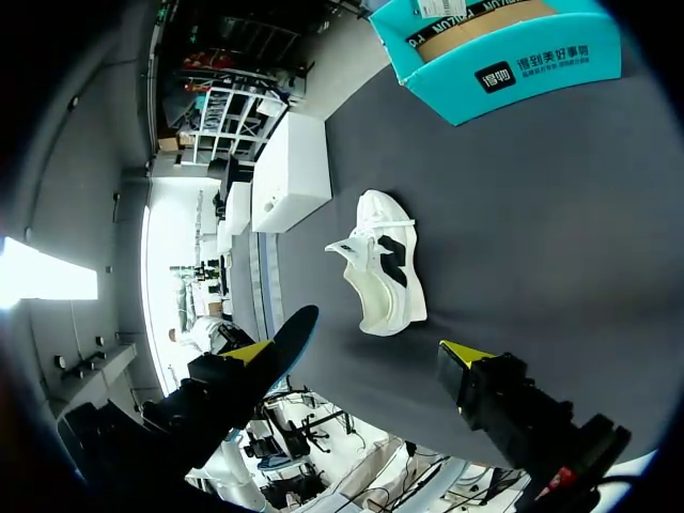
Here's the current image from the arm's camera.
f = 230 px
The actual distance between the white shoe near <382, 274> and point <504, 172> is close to 0.9ft.
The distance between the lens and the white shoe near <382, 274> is 1.2ft.
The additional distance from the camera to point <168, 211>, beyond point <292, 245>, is 8.0ft.
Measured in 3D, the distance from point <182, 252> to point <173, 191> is 4.5ft.
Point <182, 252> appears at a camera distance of 11.4ft.
